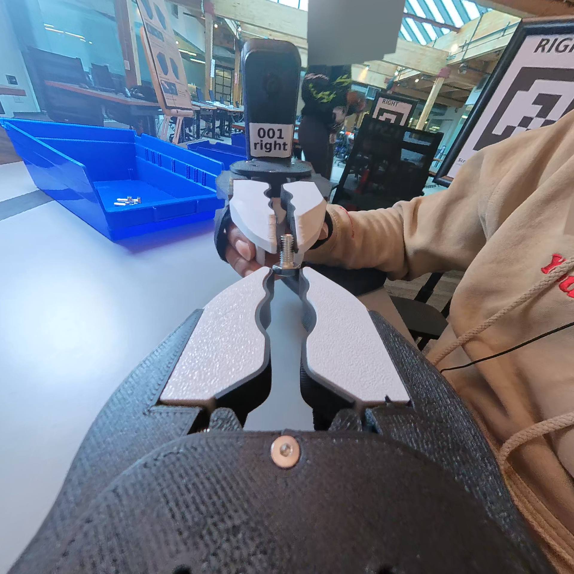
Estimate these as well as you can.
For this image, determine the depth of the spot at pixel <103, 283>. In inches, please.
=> Roughly 10.8 in from the viewpoint.
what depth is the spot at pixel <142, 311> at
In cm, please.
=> Depth: 25.2 cm.
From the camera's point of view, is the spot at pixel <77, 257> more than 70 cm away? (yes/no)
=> no
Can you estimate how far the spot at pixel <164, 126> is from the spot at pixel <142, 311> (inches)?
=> Close to 40.0 in.
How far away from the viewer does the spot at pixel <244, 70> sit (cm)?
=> Maybe 17.9 cm.
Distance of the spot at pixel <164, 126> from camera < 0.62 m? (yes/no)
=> no
